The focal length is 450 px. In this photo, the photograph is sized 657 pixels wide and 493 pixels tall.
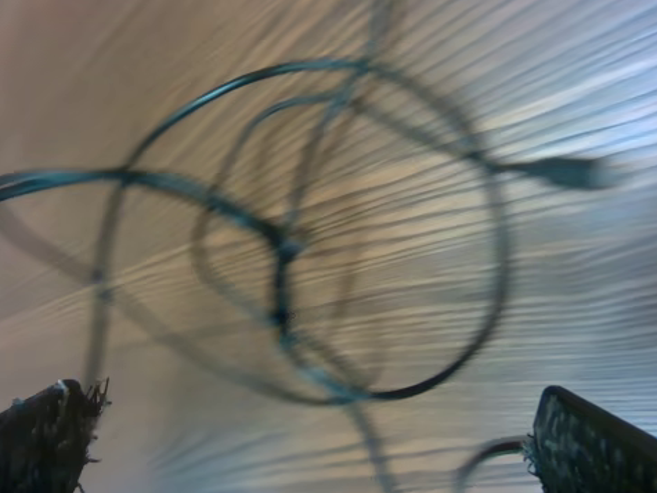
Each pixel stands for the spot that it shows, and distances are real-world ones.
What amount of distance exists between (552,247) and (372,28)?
0.501ft

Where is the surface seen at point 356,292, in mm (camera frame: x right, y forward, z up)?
(17, 285, -29)

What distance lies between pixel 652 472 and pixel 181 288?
0.37m

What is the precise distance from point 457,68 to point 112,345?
17.27 inches

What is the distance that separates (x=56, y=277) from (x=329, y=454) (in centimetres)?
42.0

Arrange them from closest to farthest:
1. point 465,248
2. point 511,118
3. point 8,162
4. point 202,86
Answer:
point 511,118, point 465,248, point 202,86, point 8,162

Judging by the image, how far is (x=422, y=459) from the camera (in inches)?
10.76

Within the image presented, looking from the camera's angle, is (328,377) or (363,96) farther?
(328,377)

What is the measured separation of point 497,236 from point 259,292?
0.585 ft

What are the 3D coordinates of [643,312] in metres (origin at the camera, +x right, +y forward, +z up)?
(0.138, 0.197, -0.029)

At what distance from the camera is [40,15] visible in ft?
1.57

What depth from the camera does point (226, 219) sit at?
1.137 ft

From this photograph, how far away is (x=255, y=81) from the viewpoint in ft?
1.01

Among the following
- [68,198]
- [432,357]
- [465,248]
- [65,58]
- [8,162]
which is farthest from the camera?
[8,162]

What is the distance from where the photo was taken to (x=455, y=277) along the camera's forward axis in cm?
24.5

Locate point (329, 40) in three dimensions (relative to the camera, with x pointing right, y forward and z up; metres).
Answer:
(0.001, 0.270, 0.124)

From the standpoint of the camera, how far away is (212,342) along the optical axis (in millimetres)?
377

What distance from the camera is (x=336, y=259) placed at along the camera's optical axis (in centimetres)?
29.0

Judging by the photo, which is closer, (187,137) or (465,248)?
(465,248)

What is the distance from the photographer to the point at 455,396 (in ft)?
0.84

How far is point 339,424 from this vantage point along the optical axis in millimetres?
308

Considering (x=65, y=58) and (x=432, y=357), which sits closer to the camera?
(x=432, y=357)

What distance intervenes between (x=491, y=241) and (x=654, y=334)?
79 millimetres
